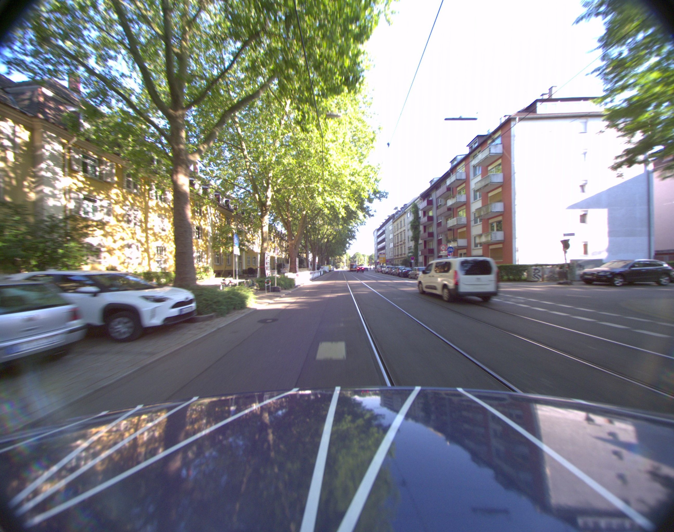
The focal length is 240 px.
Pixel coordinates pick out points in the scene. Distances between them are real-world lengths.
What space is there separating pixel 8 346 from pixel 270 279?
13970 mm

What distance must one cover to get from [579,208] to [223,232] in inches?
1468

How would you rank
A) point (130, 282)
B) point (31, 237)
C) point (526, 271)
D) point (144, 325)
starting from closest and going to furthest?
point (144, 325)
point (130, 282)
point (31, 237)
point (526, 271)

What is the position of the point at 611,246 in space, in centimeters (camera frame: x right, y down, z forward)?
(2454, -197, 2124)

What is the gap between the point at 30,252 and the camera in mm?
10974

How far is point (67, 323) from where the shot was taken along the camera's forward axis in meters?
3.93

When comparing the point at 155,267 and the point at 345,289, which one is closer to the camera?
the point at 345,289

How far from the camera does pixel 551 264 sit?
18591 millimetres

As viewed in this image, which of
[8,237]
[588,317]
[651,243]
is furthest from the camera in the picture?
[651,243]

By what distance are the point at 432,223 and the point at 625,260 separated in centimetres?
2318

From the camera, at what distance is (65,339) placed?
3777 mm

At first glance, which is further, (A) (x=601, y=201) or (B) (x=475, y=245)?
(B) (x=475, y=245)

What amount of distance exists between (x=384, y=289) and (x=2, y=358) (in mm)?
14916

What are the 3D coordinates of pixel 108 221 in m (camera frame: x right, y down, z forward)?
(-16.87, -3.42, 17.39)

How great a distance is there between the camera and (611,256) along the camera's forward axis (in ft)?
69.7

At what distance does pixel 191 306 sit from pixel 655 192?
1758 inches

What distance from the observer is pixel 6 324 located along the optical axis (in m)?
3.26

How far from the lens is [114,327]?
4897mm

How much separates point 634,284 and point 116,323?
88.9 ft

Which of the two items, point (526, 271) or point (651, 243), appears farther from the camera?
point (651, 243)

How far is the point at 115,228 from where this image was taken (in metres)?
17.9

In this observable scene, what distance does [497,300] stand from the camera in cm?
804

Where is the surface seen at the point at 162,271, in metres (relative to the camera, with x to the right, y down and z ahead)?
(-15.29, 0.25, 20.53)
